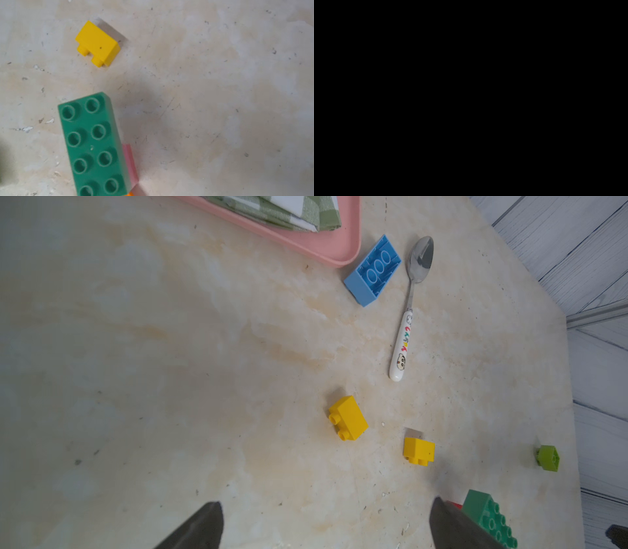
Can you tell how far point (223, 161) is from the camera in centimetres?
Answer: 20.2
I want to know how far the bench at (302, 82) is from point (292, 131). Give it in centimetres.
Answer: 3.9
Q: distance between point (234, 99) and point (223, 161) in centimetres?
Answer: 4.9
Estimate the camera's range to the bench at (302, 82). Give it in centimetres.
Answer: 20.9
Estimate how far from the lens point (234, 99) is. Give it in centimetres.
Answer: 21.0
